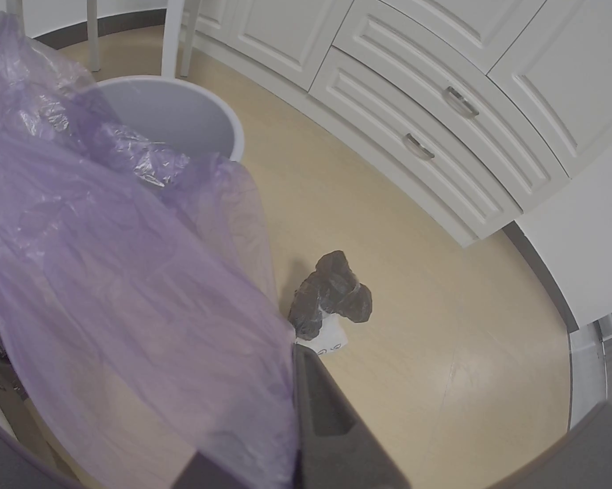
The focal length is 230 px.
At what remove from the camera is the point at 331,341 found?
361mm

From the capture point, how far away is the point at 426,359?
0.49 m

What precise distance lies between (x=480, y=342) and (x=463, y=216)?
413mm

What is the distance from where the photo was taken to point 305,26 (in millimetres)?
524

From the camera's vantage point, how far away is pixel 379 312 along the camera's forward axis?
0.49m

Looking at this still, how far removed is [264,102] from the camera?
0.70m

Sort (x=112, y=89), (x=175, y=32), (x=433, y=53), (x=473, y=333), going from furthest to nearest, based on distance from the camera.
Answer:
1. (x=473, y=333)
2. (x=433, y=53)
3. (x=175, y=32)
4. (x=112, y=89)

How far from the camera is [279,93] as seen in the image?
741 millimetres

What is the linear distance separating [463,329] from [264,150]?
768mm

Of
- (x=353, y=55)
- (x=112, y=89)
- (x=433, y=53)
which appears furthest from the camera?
(x=353, y=55)

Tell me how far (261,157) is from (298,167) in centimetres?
10.6

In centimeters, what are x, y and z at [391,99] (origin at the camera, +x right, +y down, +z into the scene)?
(25.9, -41.8, 57.7)

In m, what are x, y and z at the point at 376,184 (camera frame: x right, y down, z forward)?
(0.231, -0.192, 0.720)

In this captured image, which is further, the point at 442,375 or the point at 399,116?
the point at 399,116

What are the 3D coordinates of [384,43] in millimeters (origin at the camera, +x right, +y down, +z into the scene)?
(226, -535, 470)

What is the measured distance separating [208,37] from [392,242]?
104.8 cm

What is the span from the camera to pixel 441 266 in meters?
0.67

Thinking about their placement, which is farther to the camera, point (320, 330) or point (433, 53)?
point (433, 53)

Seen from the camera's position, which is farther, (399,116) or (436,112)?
(399,116)

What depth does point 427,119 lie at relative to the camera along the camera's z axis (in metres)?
0.56

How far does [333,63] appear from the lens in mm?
576

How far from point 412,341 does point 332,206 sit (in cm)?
38.1

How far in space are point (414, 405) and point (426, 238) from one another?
484 mm
